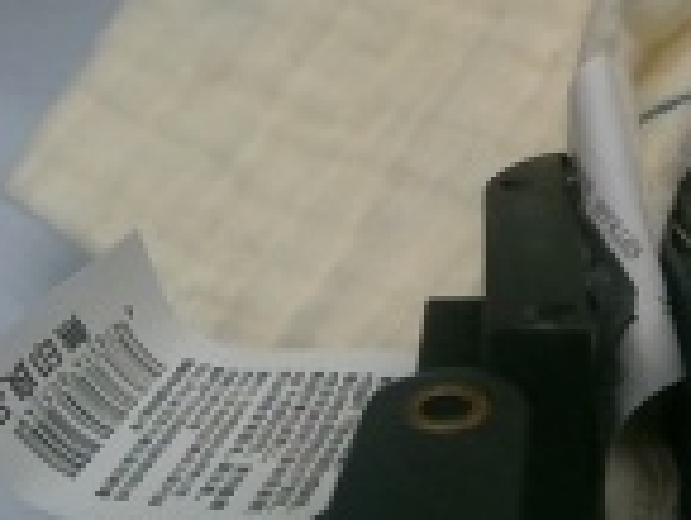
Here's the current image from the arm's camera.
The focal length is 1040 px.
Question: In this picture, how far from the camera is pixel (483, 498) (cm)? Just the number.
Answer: 6.3

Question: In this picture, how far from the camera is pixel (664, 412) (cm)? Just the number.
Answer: 8.4

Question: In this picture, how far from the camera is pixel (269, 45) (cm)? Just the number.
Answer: 18.1

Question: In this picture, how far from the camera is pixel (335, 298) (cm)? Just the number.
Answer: 15.7

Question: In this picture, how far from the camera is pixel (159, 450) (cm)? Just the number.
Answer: 13.1

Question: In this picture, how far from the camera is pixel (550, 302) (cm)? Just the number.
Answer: 8.0

